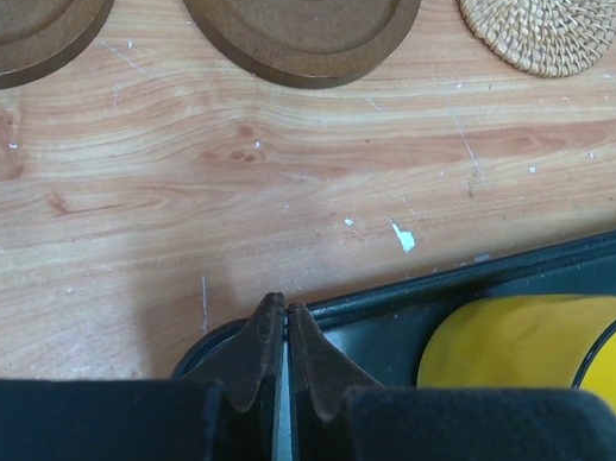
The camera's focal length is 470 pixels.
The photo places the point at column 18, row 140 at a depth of 0.167 metres.
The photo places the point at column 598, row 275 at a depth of 0.241 metres.
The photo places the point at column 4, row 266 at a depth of 0.161 metres.
